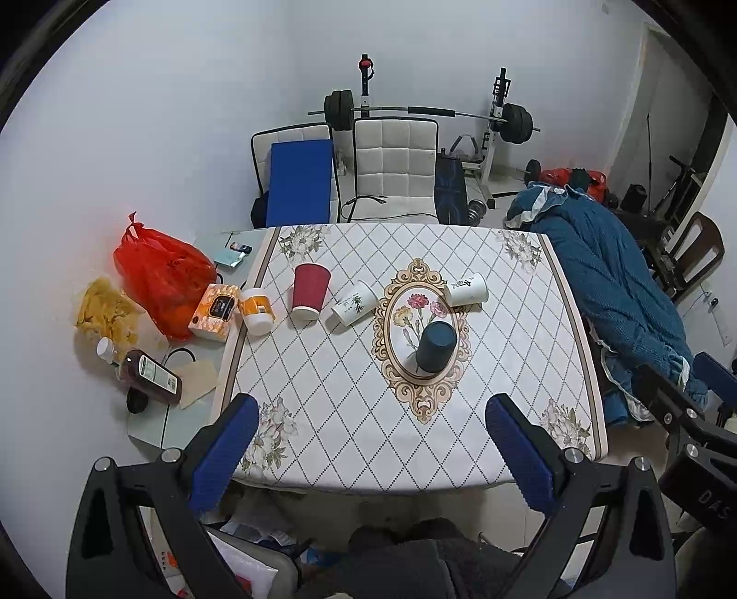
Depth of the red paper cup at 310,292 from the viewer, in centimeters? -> Roughly 60.7 centimeters.
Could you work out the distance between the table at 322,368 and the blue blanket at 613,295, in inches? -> They're about 54.5 inches apart.
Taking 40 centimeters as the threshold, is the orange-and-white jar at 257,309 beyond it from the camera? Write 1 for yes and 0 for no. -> 1
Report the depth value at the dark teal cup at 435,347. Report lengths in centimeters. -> Depth: 48.7 centimeters.
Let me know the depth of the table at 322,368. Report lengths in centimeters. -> 57.5 centimeters or so.
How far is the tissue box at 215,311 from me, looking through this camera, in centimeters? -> Looks like 60.2 centimeters.
